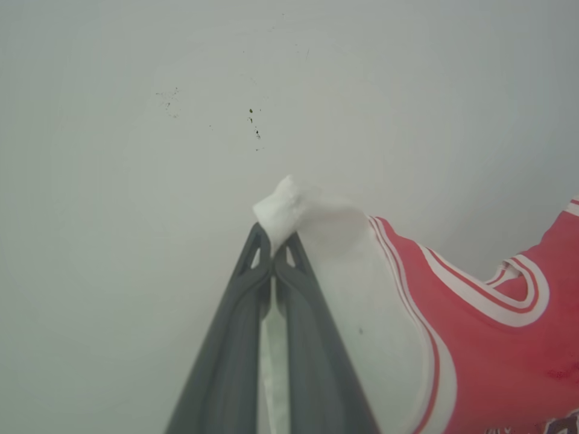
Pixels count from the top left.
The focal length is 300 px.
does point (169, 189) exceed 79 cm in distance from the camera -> No.
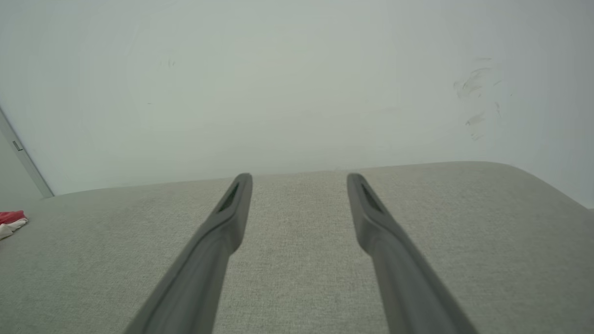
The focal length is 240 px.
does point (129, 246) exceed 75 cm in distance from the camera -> No.
